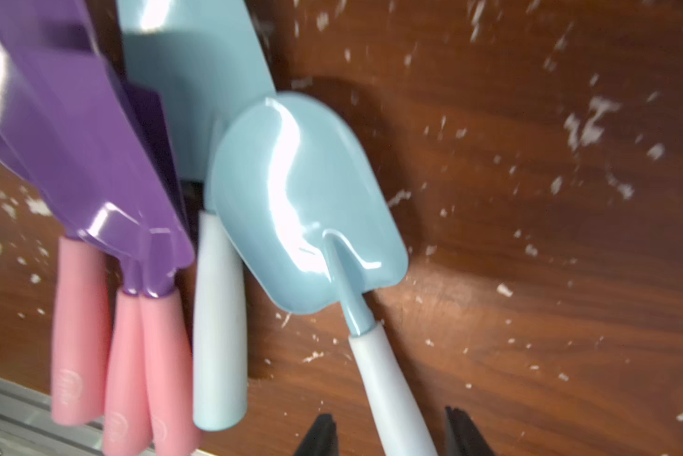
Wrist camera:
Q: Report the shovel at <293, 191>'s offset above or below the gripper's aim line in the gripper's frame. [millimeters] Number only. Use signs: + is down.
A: -47
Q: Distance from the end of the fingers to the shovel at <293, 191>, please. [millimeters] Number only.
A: 97
